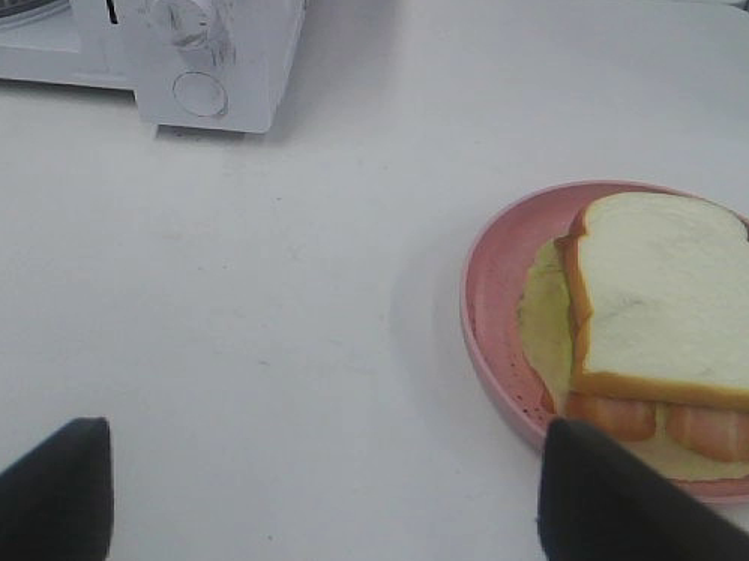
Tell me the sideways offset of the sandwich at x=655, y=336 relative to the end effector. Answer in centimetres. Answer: right 16.6 centimetres
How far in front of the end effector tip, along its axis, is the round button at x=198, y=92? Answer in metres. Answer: 0.412 metres
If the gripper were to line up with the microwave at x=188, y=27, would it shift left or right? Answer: left
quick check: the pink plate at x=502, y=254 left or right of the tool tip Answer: right
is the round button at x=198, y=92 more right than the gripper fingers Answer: no
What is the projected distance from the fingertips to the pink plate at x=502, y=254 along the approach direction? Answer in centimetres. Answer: 32.4 centimetres
